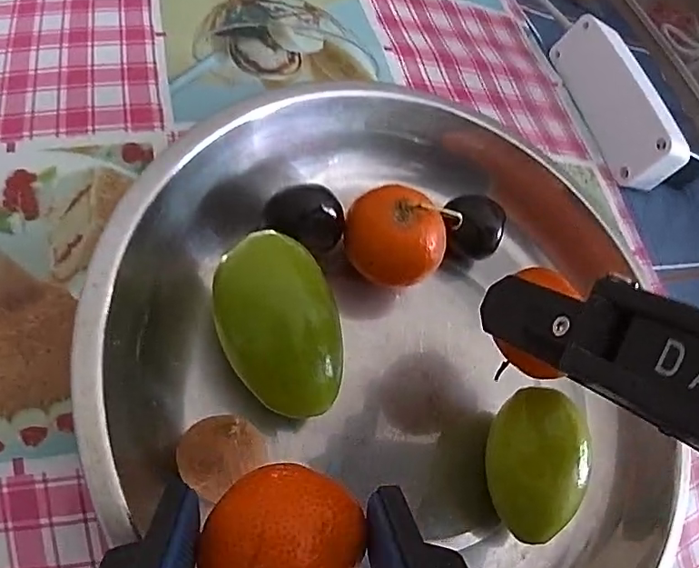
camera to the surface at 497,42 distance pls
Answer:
32.8 cm
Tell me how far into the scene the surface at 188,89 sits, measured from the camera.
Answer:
21.7 cm
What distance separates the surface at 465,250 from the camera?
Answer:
21.8 cm
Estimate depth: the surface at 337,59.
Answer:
25.8 cm
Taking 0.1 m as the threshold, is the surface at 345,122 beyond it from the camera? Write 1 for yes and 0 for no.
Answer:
1
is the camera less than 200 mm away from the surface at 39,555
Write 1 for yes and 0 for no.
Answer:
1
